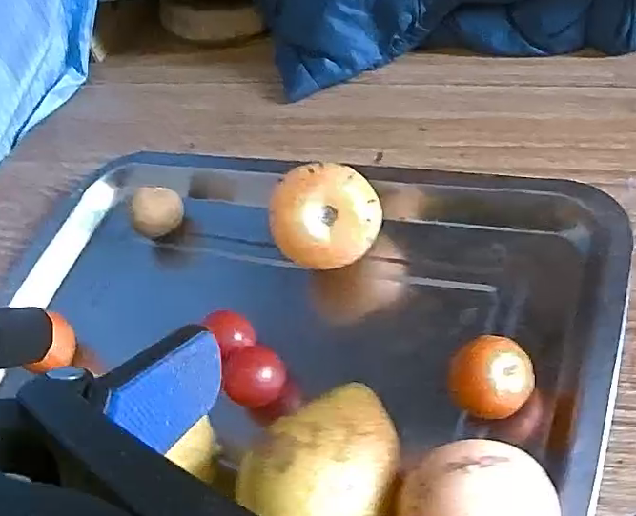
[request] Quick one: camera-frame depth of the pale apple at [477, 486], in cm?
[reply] 19.1 cm
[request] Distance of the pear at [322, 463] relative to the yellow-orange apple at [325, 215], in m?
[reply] 0.121 m
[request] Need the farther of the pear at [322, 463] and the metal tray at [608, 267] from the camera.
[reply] the metal tray
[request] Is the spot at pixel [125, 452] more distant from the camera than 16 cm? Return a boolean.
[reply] false
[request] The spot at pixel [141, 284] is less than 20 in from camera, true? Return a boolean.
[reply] true
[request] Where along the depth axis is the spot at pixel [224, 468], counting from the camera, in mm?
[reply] 267 mm
